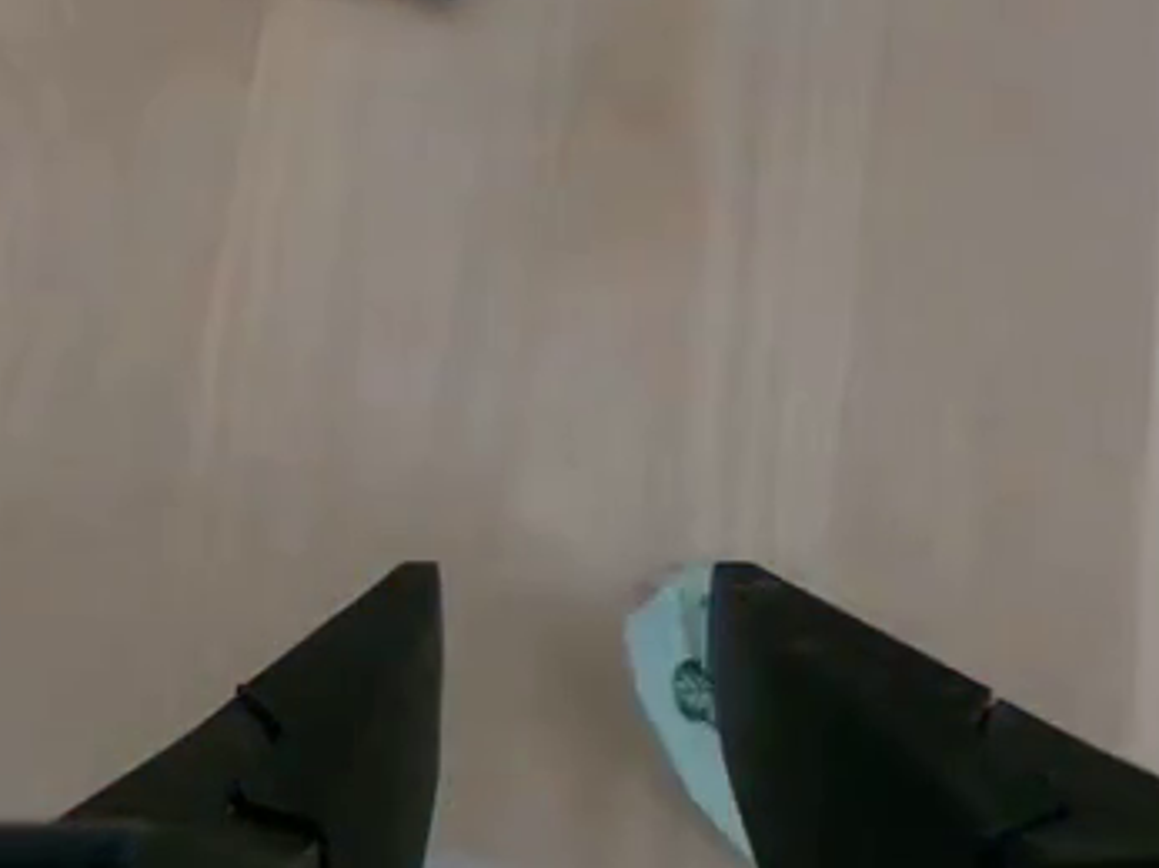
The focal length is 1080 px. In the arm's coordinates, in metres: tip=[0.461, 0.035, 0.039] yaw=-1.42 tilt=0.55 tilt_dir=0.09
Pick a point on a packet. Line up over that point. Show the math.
Packet: pixel (679, 689)
Spot straight below the gripper: (533, 609)
Gap right in the image ≈ 0.020 m
Gap up in the image ≈ -0.010 m
Image right, in the arm's axes = (cos(yaw), sin(yaw)) = (cos(-1.42), sin(-1.42)) = (0.150, -0.989)
Image up, in the arm's axes = (-sin(yaw), cos(yaw)) = (0.989, 0.150)
Move = gap right × image right + gap up × image up = 0.020 × (0.150, -0.989) + (-0.010) × (0.989, 0.150) = (-0.007, -0.021) m
Goal = tip + move = (0.461, 0.035) + (-0.007, -0.021) = (0.454, 0.014) m
Distance to move = √((-0.007)² + (-0.021)²) = 0.022 m
Lined up before moving (within 0.02 m)? 0.022 ≥ 0.02, so no
